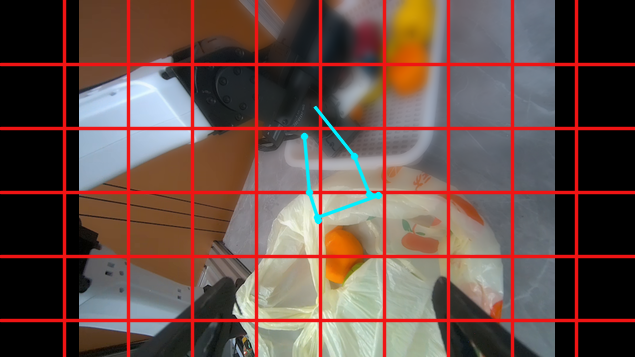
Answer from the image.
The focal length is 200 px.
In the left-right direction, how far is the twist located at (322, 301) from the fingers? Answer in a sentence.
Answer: I need to move sideways to line up with the twist located at (322, 301), and the move is 0.009 meters to the left.
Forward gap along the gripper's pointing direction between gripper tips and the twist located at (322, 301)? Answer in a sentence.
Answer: Along the tool axis, the twist located at (322, 301) sits beyond the tool tip by 0.062 meters.
